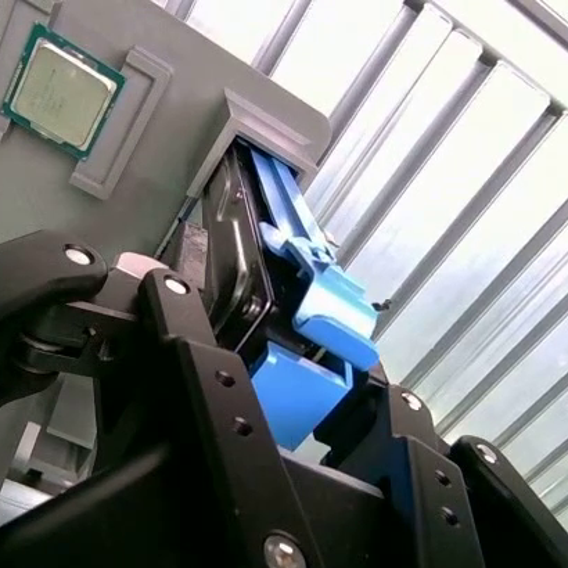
To pick up the processor chip, how wide is it across (centimetres)? Answer in a sentence.
Edge to edge, the processor chip spans 3.6cm.
what is distance of the processor chip to the camera
Report lengths in centimetres. Answer in a sentence.
Seen from the camera, the processor chip lies at a depth of 20.8cm.
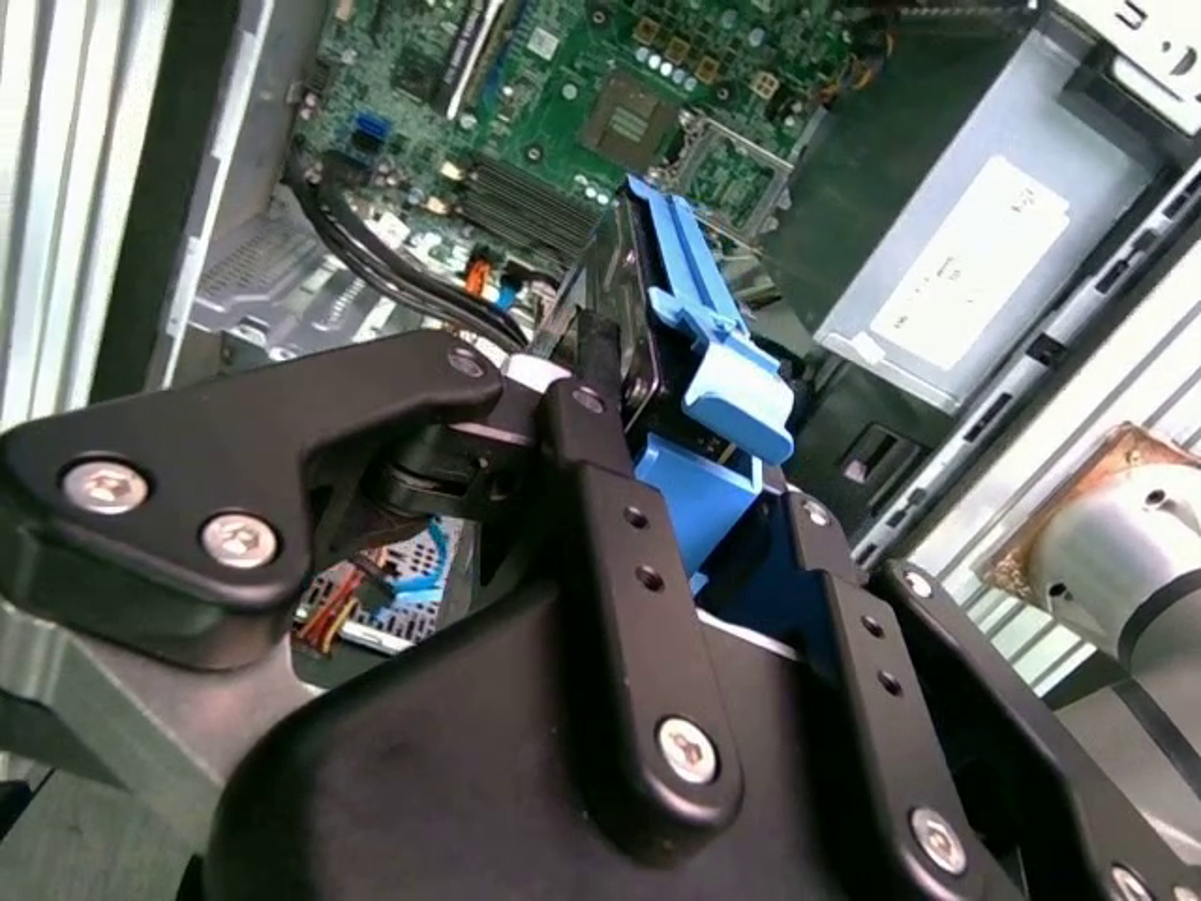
what is distance of the processor chip located at (627, 126) to the camera
Report lengths in centimetres. Answer in a sentence.
Seen from the camera, the processor chip located at (627, 126) lies at a depth of 39.8cm.
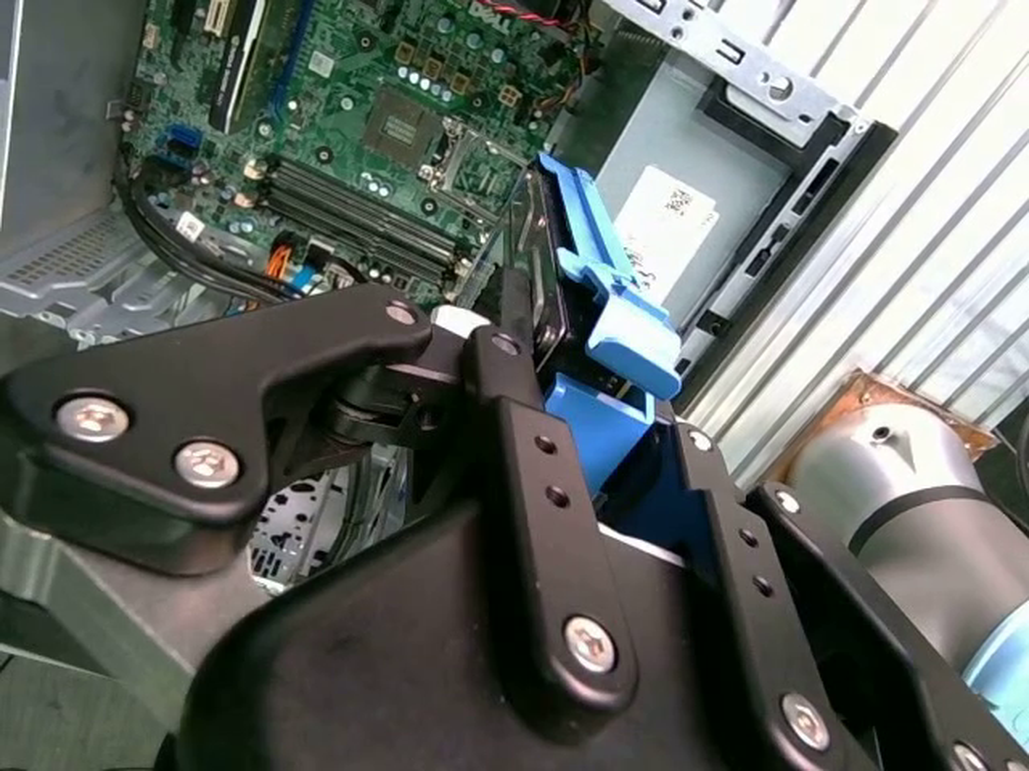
what is distance of the processor chip located at (402, 129) to the camera
Report lengths in centimetres. Answer in a sentence.
Seen from the camera, the processor chip located at (402, 129) lies at a depth of 40.4cm.
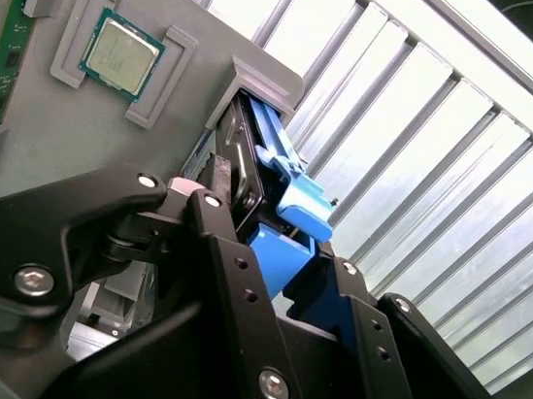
what is distance of the processor chip to the camera
Report lengths in centimetres. Answer in a sentence.
Seen from the camera, the processor chip lies at a depth of 21.4cm.
